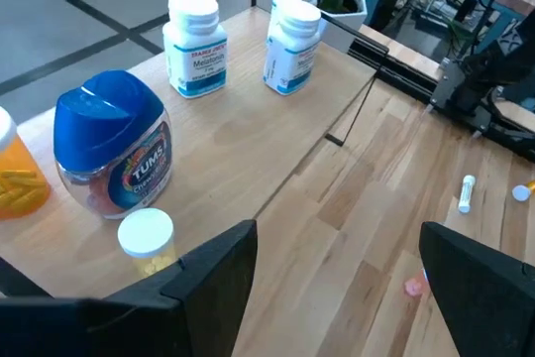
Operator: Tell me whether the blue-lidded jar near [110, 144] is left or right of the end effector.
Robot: Left.
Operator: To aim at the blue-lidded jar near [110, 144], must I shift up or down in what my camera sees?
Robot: Up.
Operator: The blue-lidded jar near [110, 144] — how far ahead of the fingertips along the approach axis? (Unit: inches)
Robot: 3.0 inches.
